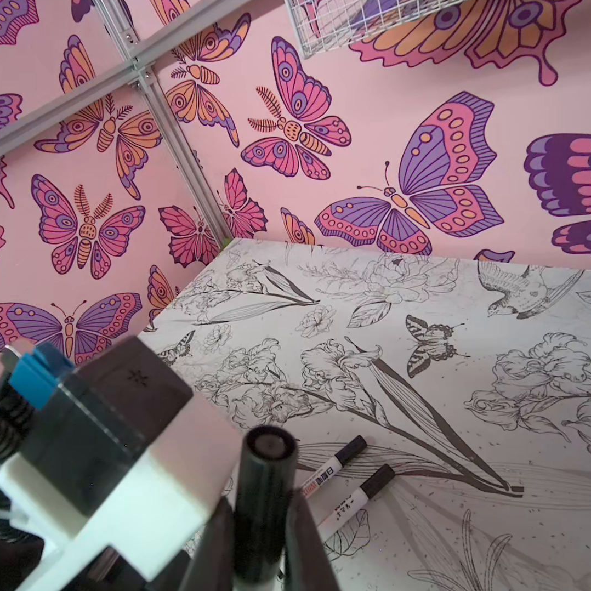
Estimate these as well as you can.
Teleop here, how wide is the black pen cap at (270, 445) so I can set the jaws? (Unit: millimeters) roughly 12 mm
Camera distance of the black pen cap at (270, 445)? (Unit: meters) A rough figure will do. roughly 0.08 m
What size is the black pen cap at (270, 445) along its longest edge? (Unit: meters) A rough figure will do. roughly 0.04 m
